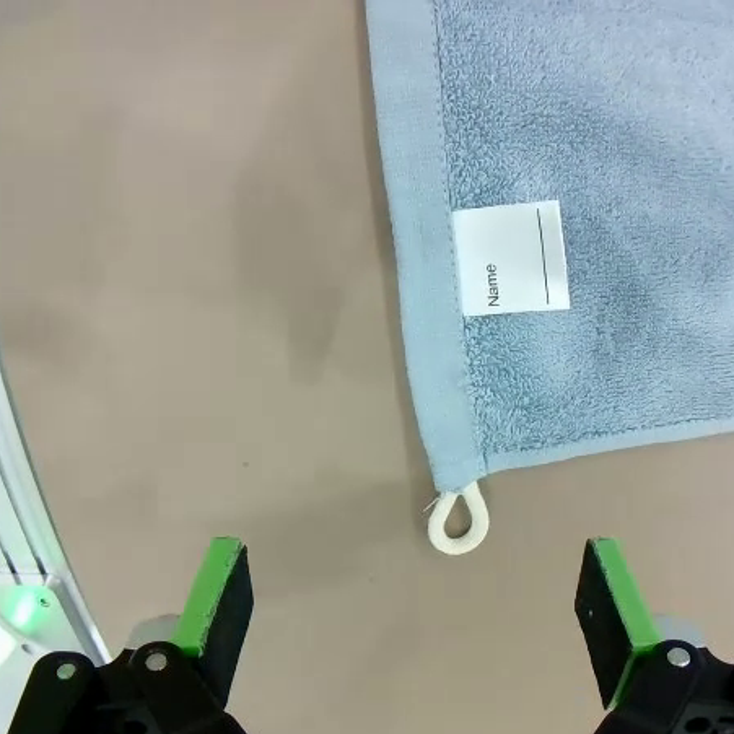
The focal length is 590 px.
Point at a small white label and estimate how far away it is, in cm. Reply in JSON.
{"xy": [510, 248], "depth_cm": 16.9}
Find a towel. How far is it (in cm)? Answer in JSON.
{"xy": [708, 150], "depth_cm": 15.9}
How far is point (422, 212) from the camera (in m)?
0.17
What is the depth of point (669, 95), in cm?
15.2
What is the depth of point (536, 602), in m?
0.22
